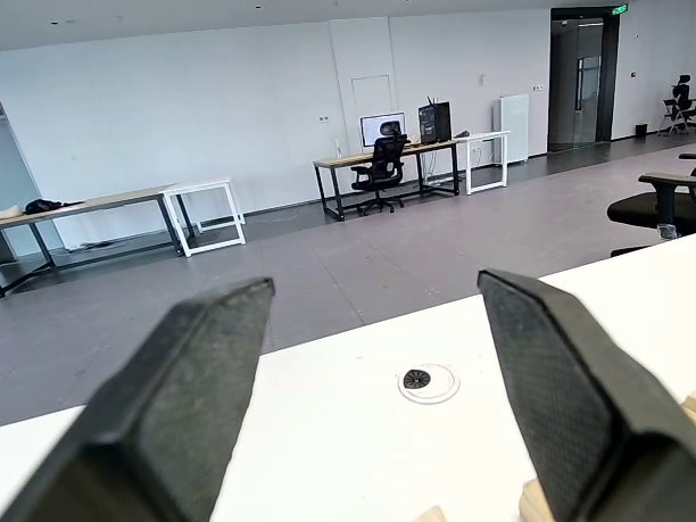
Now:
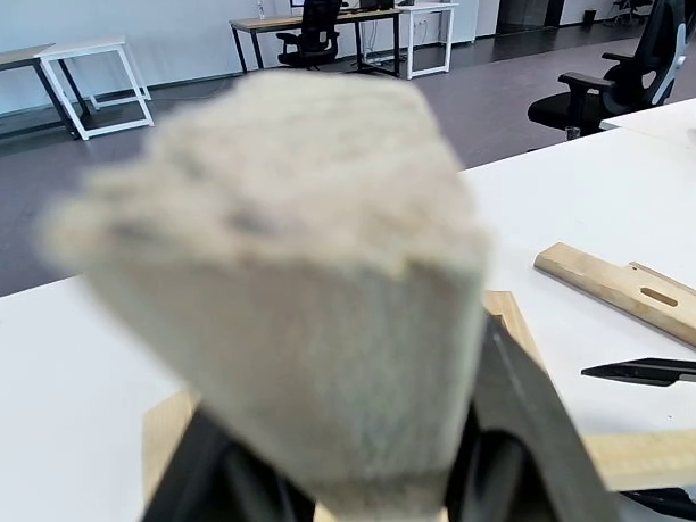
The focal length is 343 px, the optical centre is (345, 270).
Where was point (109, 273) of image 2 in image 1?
moved
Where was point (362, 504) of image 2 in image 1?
out of view
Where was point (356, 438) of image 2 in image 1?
out of view
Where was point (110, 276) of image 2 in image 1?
moved
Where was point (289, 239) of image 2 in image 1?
out of view
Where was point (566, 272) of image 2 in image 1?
out of view
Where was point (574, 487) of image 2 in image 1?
out of view
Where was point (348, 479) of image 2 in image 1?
out of view
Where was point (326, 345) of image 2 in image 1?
out of view
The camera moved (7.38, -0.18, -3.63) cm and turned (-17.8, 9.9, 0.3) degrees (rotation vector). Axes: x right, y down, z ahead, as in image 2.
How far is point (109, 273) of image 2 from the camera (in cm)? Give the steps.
Match in image 1: it moved, so can't triangulate
Depth by eye ≈ 4.5 cm
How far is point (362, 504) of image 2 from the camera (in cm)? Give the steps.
Match in image 1: out of view, so can't triangulate
Depth by eye ≈ 6.7 cm
